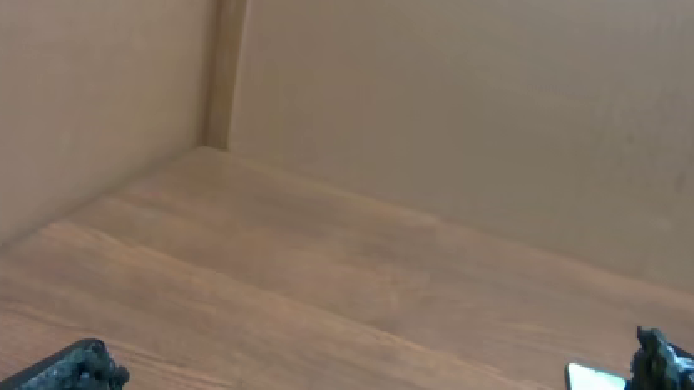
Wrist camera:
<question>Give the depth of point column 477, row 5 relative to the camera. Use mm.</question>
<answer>approx. 871 millimetres</answer>
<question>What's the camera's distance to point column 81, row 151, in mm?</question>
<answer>approx. 806 millimetres</answer>
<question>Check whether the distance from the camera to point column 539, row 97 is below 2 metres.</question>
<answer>yep</answer>
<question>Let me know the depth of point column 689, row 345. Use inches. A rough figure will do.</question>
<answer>approx. 30 inches</answer>
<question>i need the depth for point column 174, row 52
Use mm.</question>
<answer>approx. 945 millimetres</answer>
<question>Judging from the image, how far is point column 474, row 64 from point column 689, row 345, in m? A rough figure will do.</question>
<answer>approx. 0.54 metres</answer>
